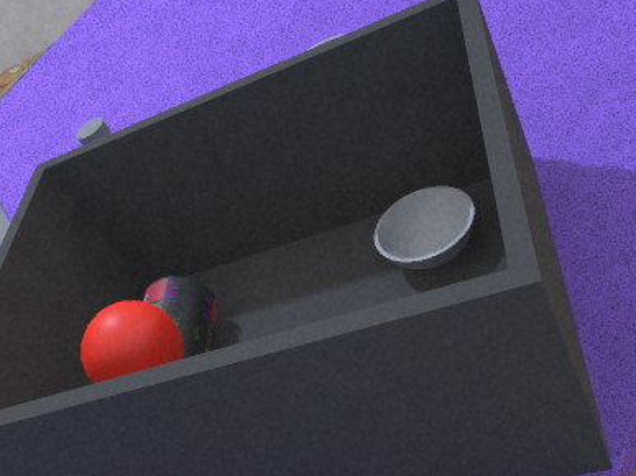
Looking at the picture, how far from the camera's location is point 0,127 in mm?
1320

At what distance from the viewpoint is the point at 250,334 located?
67.7cm

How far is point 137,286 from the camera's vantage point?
0.775 m

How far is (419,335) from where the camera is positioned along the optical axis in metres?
0.391

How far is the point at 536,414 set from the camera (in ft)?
1.415

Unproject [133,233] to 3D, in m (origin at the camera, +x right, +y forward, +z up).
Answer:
(-0.175, 0.741, 0.004)

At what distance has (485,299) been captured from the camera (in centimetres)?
37.2

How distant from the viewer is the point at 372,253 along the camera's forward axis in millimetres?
683

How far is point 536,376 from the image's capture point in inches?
16.11

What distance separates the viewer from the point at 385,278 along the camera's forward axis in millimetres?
655

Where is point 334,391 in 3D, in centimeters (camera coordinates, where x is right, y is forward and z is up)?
(0.9, 42.4, -8.3)

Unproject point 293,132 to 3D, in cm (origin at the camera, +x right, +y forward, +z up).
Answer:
(-2.1, 65.9, 8.7)
